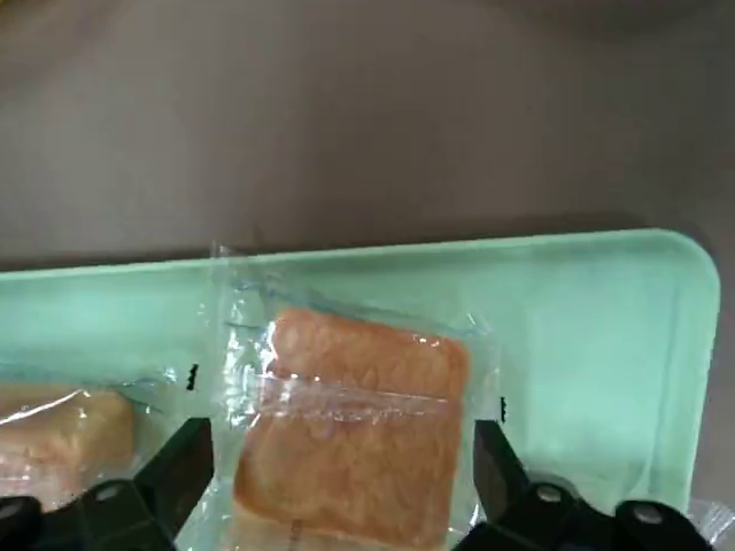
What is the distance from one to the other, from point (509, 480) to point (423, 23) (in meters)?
0.16

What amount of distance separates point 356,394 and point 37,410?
14.2 centimetres

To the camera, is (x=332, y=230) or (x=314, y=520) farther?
(x=332, y=230)

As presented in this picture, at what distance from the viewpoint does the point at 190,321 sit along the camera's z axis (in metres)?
0.20

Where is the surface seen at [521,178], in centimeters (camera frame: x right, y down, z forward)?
(6.5, -4.4, 19.0)

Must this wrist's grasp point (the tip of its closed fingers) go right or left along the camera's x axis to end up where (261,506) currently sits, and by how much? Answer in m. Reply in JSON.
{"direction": "left", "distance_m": 0.028}

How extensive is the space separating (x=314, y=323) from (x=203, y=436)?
50mm

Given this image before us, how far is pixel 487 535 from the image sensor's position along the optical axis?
7.6cm

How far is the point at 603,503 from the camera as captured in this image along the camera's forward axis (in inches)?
9.16

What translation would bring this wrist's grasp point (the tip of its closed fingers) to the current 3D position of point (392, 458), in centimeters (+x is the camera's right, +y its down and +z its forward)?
(1.6, 0.9, -0.6)

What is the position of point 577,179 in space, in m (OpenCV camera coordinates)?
(0.089, -0.044, 0.190)

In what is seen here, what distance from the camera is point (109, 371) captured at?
0.679 ft

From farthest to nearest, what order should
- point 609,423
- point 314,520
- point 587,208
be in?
point 609,423
point 587,208
point 314,520

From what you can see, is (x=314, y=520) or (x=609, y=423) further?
(x=609, y=423)

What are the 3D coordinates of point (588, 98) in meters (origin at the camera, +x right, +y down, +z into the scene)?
(0.090, -0.076, 0.182)

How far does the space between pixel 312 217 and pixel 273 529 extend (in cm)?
12.0

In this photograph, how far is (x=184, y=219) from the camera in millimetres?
192

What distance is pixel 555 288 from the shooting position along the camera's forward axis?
0.660ft

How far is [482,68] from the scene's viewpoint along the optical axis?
0.18 metres

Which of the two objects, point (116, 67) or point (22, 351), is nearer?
point (116, 67)

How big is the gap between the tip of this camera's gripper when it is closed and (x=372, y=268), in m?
0.07

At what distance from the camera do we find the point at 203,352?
206 mm

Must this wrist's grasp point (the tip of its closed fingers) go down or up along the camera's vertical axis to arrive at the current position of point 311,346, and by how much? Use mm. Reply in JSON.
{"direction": "up", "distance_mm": 28}

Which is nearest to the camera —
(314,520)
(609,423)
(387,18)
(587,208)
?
(314,520)

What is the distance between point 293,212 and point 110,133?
3.19 inches

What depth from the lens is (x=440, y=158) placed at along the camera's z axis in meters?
0.19

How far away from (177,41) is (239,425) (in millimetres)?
150
